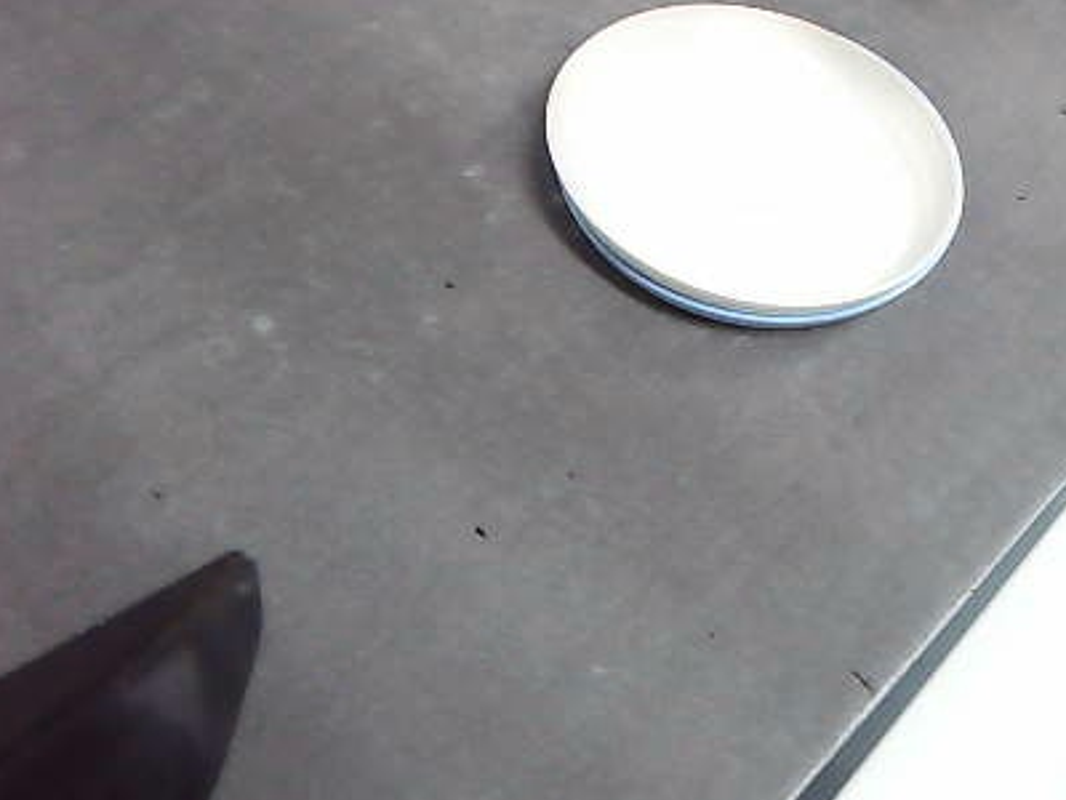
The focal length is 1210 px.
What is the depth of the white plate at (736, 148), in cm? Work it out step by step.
Real size ≈ 19.8 cm
Opposite edges: (555, 160), (958, 160)
Size in the image = 958 - 555 = 403 px
Distance from the camera = focal length × real size / size in the image = 1210 × 19.8 / 403 = 59.4 cm
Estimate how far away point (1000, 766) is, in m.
0.451
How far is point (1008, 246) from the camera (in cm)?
60.4
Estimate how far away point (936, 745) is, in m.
0.453
